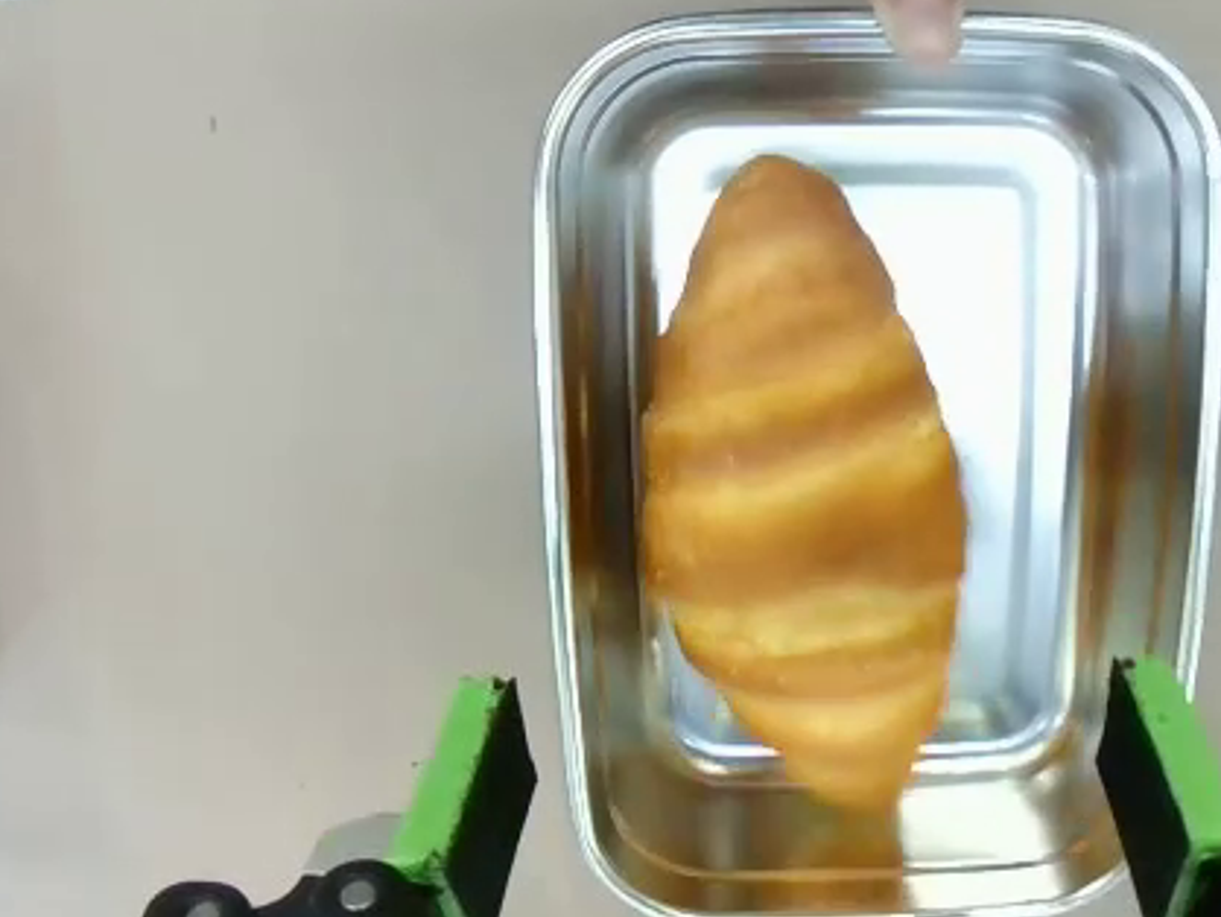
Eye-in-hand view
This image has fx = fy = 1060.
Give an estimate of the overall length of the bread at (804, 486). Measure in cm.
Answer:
It measures roughly 13.1 centimetres.
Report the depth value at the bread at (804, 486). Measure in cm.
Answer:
About 19.8 centimetres.
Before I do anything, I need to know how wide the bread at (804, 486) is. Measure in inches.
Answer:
The bread at (804, 486): about 2.5 inches.
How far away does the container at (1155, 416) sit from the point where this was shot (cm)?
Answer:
Roughly 21.1 centimetres.
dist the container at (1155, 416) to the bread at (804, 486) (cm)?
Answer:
It's about 7.7 centimetres.
